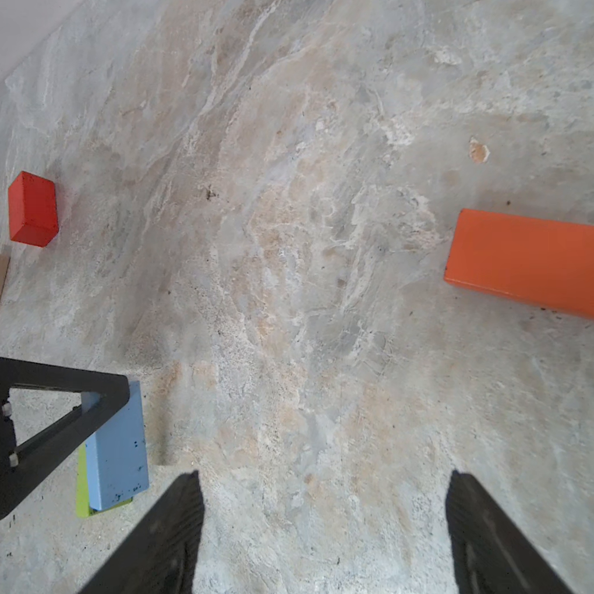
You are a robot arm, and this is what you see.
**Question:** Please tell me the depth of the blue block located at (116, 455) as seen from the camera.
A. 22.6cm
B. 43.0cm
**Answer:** A

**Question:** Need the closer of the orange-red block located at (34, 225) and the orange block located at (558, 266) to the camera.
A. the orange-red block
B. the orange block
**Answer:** B

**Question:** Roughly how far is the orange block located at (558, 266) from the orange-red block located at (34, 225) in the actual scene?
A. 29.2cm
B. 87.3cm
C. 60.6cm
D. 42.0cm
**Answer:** D

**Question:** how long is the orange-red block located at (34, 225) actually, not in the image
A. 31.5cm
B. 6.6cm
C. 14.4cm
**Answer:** B

